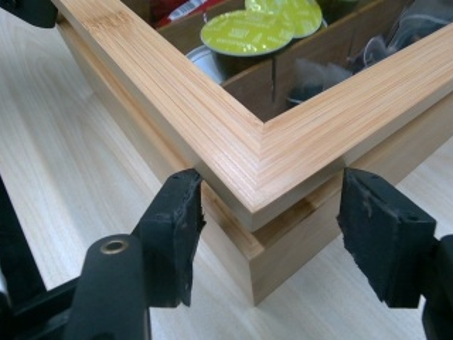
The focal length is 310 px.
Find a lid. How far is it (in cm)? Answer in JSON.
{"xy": [244, 33], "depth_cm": 17.1}
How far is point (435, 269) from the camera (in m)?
0.066
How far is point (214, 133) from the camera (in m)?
0.091
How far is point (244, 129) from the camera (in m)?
0.092
